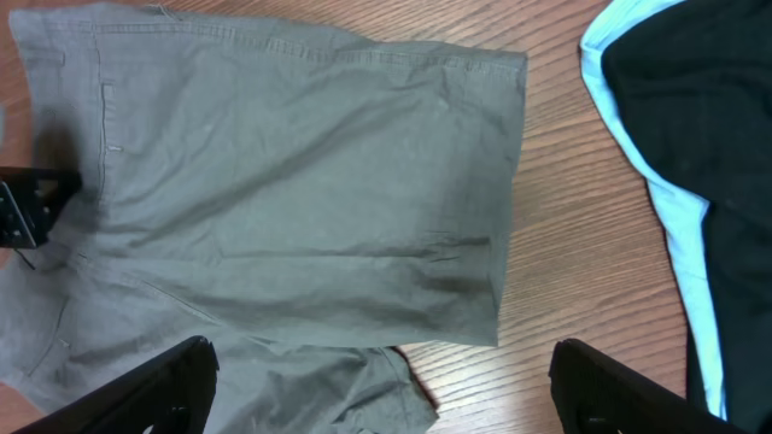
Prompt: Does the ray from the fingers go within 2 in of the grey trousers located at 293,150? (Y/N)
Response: N

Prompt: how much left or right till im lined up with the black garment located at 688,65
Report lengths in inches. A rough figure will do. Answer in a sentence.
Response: Centering the tool tip on the black garment located at 688,65 calls for a sideways translation of 9 in to the right.

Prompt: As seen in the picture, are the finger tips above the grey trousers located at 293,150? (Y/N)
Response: N.

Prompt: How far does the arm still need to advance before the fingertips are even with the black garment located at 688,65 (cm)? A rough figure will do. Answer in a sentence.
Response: The forward offset of the black garment located at 688,65 from the gripper's fingertips along the approach axis is 26 cm.

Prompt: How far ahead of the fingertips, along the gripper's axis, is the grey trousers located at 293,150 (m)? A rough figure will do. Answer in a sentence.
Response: The gripper's remaining advance to be level with the grey trousers located at 293,150 is 0.31 m.

